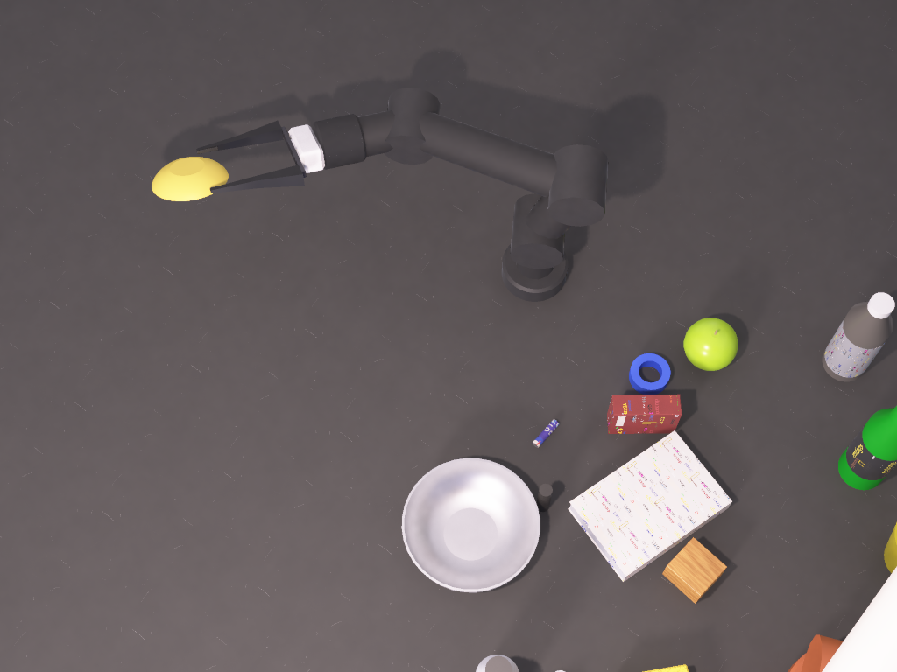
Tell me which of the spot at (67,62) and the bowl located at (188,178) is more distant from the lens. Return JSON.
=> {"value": "spot at (67,62)"}
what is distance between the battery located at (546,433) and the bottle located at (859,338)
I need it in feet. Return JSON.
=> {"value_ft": 1.4}
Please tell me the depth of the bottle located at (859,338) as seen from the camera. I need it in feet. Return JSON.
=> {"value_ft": 5.4}
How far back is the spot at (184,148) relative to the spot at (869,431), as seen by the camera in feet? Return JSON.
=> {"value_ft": 1.1}
